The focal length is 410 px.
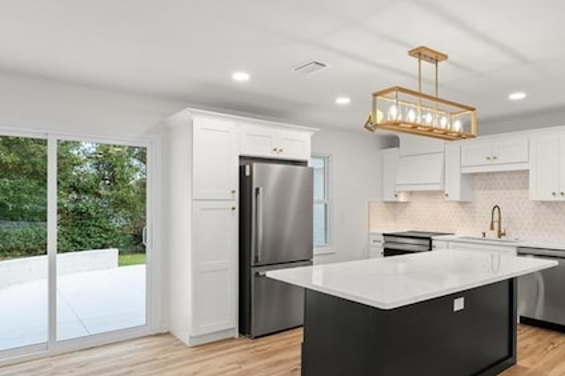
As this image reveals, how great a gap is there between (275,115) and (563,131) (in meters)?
3.26

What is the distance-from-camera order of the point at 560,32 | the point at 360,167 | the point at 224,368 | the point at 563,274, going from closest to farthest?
the point at 560,32 → the point at 224,368 → the point at 563,274 → the point at 360,167

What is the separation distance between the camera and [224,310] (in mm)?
4225

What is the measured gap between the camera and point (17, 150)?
3.80 m

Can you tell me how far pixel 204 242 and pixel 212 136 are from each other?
1.04m

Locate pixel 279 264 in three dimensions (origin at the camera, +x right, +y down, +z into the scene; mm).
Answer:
(-31, 827, 4429)

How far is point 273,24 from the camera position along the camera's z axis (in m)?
2.61

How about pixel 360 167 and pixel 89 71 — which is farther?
pixel 360 167

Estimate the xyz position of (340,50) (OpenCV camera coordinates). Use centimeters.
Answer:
(42, -98, 299)

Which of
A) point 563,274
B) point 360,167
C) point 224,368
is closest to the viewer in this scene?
point 224,368

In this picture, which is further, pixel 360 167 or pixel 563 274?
pixel 360 167

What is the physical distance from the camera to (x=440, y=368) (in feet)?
9.03

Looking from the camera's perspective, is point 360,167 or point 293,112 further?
point 360,167

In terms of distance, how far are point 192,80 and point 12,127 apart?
1.58 m

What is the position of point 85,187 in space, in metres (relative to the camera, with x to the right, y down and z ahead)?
(-1.91, 0.00, 4.13)

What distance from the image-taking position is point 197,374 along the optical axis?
3.35m

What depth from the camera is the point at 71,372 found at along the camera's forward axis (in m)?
3.42

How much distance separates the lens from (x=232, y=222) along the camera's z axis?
4.31m

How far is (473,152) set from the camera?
530cm

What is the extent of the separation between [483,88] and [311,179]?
1960 mm

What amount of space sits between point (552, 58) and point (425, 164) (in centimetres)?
286

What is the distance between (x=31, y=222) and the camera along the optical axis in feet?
12.6

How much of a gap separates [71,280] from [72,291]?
11 centimetres
